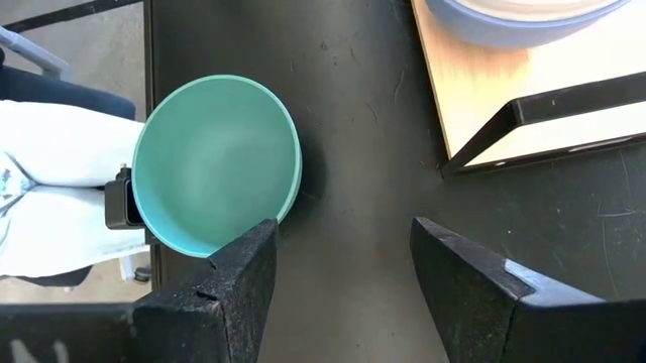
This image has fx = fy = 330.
Relative to the gripper, the black bracket at column 525, row 115 is on the right.
Relative to the gripper, the teal bowl at column 218, row 166 is on the left.
Relative to the gripper, the pale blue bowl at column 515, row 15 is on the right.
The along-axis distance from the fingertips to the teal bowl at column 218, row 166 works out to 0.21 m.
